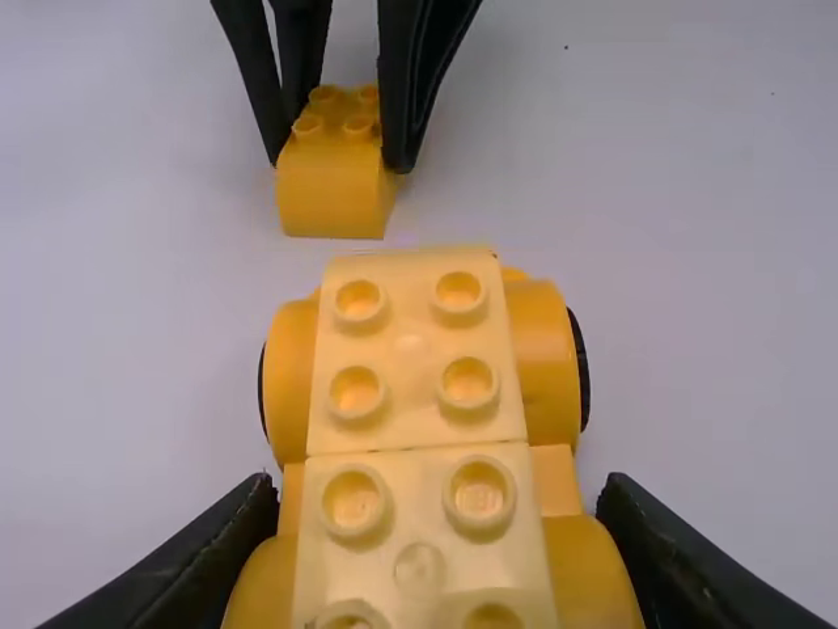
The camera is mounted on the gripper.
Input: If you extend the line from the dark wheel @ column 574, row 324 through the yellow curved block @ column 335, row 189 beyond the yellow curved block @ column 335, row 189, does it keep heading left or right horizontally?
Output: left
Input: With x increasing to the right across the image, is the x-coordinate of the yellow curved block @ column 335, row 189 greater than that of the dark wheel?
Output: no
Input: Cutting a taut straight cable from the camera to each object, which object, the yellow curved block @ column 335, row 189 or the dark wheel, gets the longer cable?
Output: the yellow curved block
